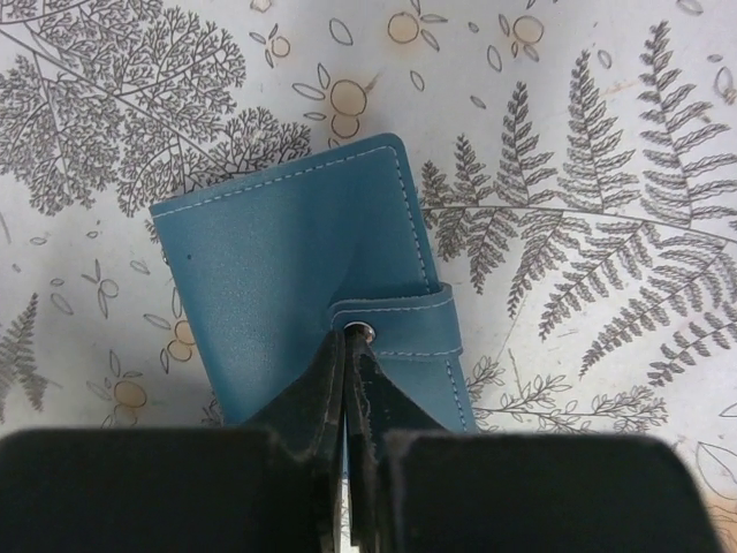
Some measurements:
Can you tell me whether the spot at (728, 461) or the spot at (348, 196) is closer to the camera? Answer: The spot at (348, 196).
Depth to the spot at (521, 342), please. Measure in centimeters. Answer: 16.1 cm.
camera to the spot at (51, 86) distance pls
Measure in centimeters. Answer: 15.3 cm.
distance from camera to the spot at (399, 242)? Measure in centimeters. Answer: 14.2 cm.
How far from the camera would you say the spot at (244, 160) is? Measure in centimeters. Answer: 15.3 cm.
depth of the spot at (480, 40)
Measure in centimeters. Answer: 13.8 cm.
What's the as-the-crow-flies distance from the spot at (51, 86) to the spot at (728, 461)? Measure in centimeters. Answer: 24.9 cm.
